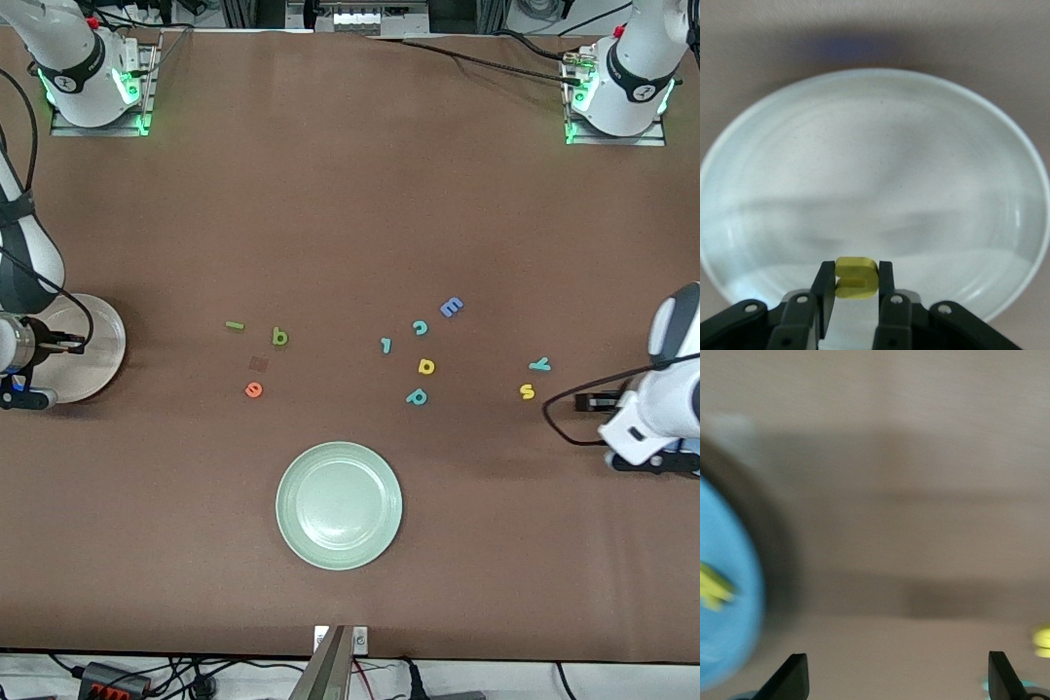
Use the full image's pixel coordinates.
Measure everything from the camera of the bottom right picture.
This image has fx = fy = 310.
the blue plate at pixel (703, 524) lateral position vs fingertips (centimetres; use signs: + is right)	-13.1
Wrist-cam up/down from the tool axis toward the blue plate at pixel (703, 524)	up
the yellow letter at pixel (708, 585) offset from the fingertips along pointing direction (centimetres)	4.8
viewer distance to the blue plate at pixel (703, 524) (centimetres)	19.8
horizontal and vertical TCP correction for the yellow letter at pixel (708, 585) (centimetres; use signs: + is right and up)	[-13.6, 2.9]
